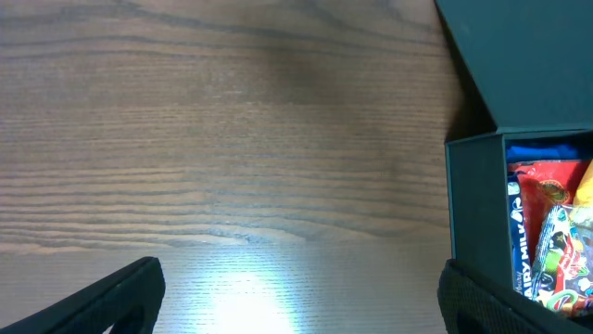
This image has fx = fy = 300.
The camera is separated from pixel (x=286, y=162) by 31.3 cm.
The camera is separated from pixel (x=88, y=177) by 29.9 cm.
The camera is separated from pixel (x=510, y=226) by 25.9 cm.
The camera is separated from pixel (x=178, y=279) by 30.3 cm.
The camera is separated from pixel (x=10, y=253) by 29.2 cm.
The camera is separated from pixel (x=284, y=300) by 30.9 cm.
